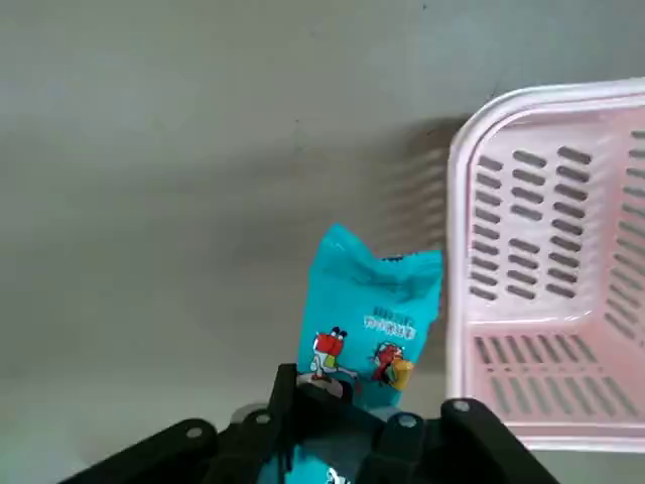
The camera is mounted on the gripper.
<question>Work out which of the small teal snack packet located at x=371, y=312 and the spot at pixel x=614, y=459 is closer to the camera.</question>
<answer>the small teal snack packet located at x=371, y=312</answer>
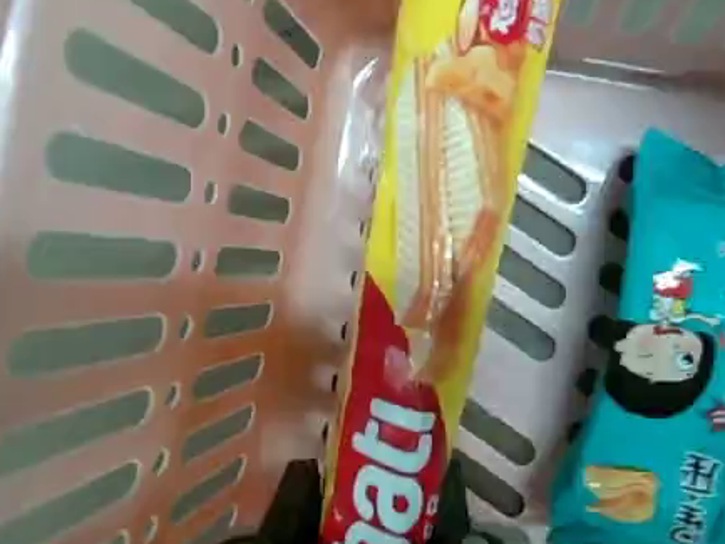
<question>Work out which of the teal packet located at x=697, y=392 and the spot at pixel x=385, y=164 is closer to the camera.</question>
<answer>the spot at pixel x=385, y=164</answer>
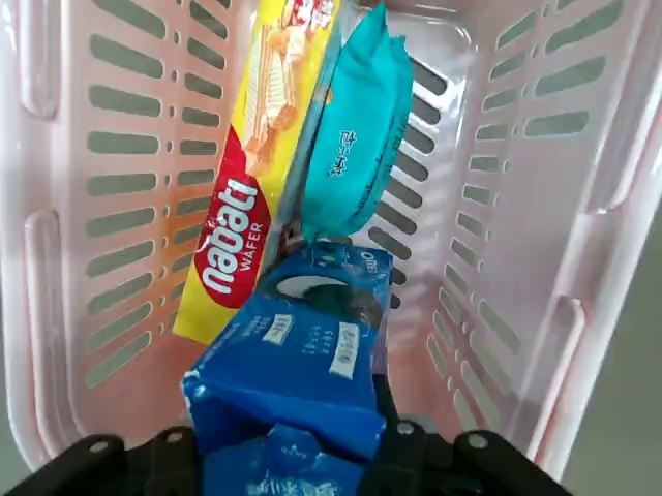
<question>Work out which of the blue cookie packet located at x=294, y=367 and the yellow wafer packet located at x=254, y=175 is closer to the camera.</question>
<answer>the blue cookie packet</answer>
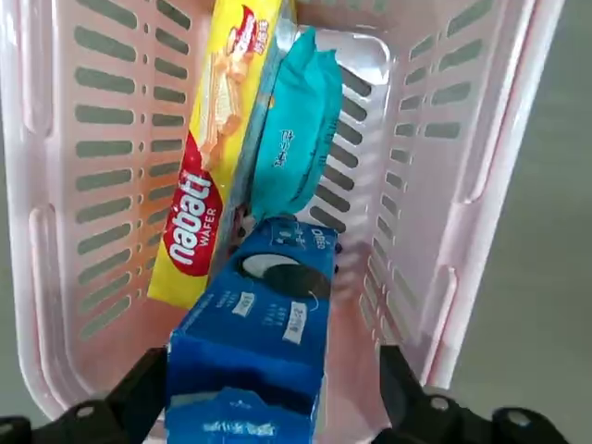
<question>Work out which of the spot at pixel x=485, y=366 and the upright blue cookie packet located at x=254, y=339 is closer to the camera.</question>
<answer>the upright blue cookie packet located at x=254, y=339</answer>
